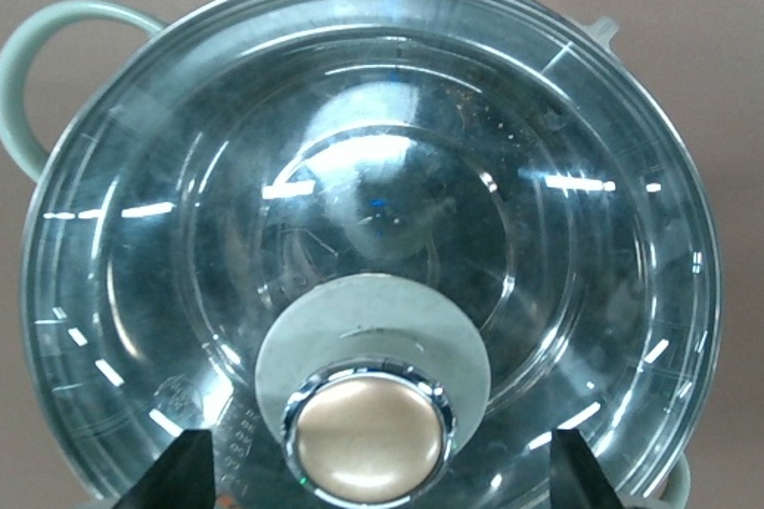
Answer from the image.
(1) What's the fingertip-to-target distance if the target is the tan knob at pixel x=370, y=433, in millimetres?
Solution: About 21 millimetres.
